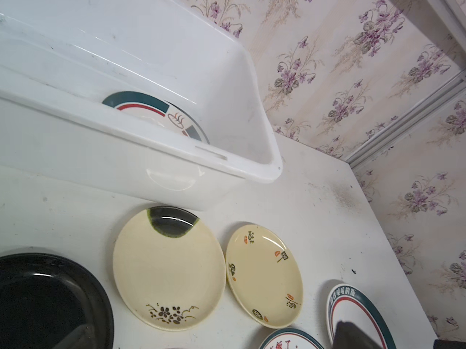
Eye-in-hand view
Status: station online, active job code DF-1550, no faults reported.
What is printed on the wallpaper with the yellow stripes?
The wallpaper doesn't have yellow stripes; it has a pattern of purple flowers.
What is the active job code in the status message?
The active job code is DF-1550.
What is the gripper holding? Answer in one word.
Nothing
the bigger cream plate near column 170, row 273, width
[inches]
roughly 5.7 inches
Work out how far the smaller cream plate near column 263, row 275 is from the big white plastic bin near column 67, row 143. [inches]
roughly 12.6 inches
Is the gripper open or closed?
The gripper appears to be open.
